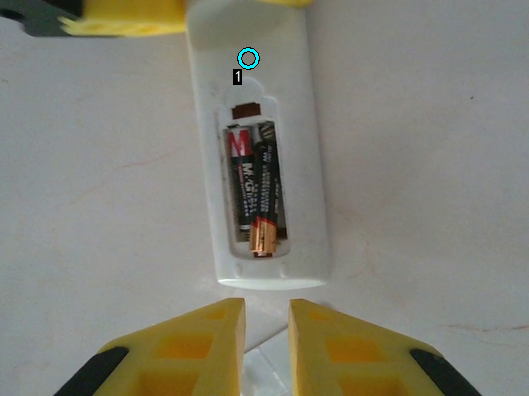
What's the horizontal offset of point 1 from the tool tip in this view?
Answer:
Left by 0.8 centimetres.
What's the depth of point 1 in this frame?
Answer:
Approx. 12.4 centimetres.
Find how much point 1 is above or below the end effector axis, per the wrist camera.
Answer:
Up by 6.4 centimetres.
